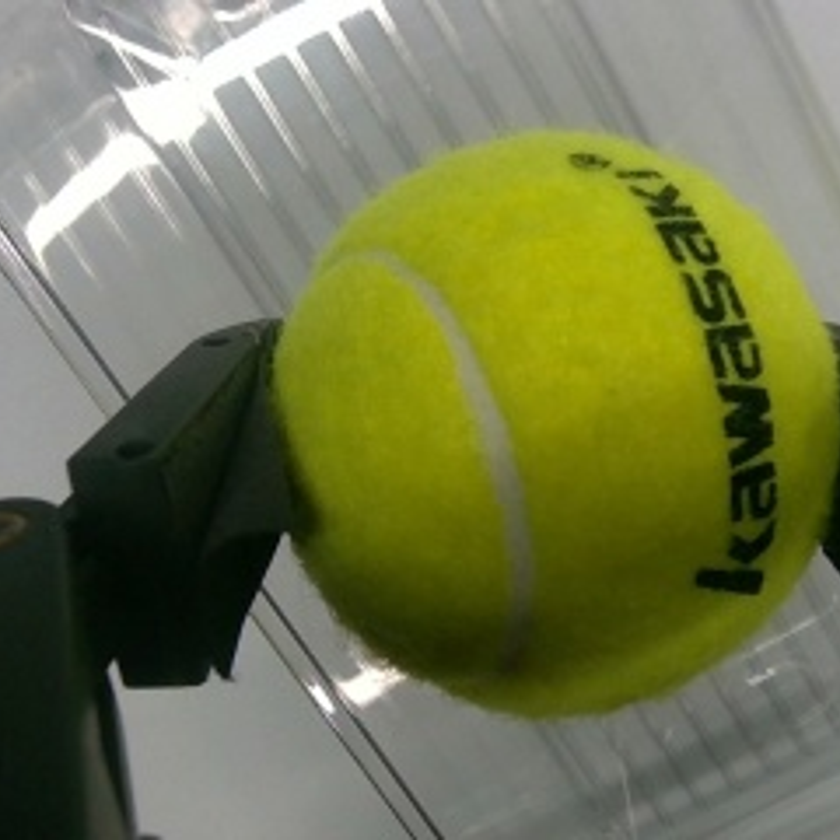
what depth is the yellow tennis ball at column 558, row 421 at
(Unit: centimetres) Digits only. 5.7
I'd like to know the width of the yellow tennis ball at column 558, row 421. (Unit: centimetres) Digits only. 5.2
